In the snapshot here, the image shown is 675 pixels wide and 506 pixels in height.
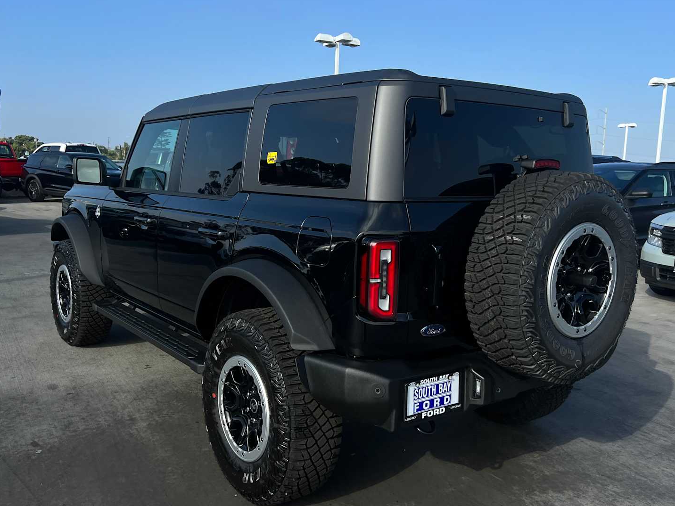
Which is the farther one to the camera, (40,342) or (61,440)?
(40,342)

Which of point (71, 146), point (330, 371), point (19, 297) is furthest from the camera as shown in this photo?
point (71, 146)

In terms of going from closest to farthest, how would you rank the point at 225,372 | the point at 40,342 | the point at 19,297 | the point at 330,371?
the point at 330,371
the point at 225,372
the point at 40,342
the point at 19,297

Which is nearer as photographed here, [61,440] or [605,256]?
[605,256]

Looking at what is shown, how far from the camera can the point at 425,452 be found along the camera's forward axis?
3598 mm

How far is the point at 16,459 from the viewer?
3361 millimetres

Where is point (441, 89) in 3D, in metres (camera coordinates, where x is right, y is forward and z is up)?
(0.48, 2.88, 0.75)

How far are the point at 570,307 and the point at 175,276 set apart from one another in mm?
2276

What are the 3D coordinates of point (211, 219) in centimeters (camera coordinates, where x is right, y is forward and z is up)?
(-69, 348, 19)

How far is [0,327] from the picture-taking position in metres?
5.86

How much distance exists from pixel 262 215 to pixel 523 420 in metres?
2.08

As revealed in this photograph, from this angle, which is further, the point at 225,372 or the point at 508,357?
the point at 225,372

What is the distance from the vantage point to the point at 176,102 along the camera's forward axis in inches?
171

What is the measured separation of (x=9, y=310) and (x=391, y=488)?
500 centimetres

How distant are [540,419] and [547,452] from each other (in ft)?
1.70

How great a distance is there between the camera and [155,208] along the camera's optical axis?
13.3 feet

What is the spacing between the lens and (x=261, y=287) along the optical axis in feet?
9.33

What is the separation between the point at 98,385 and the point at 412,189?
2.91m

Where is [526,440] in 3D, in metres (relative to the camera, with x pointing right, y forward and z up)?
(1.12, 3.79, -1.11)

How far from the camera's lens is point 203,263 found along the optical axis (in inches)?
139

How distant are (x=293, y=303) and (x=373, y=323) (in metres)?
0.37

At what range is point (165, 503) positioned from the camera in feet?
9.76

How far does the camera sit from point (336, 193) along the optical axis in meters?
2.86
